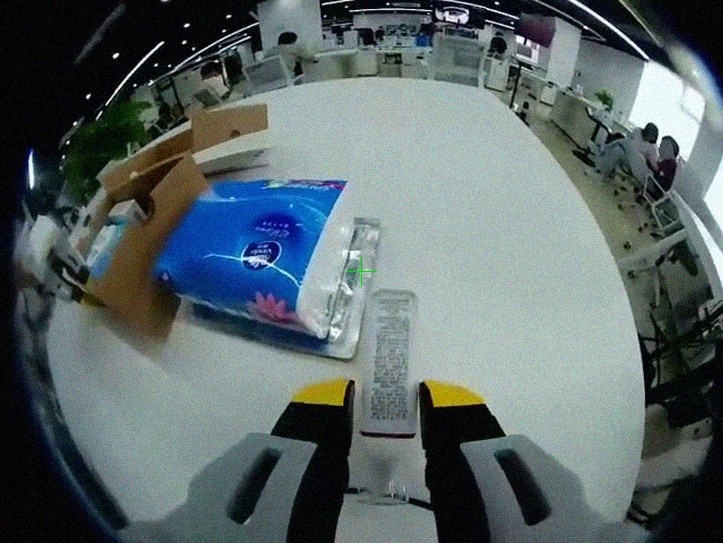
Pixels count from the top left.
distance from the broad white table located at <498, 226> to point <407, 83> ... 0.610 m.
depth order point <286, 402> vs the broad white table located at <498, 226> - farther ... The broad white table located at <498, 226>.
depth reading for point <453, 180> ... 0.241 m.
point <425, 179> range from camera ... 0.242 m.
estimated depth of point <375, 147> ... 0.284 m.
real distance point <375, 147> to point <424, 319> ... 0.238 m.
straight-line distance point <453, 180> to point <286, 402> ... 0.261 m.
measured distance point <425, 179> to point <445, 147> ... 0.092 m.
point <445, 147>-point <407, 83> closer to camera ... Point <445, 147>.
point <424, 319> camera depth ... 0.159 m.
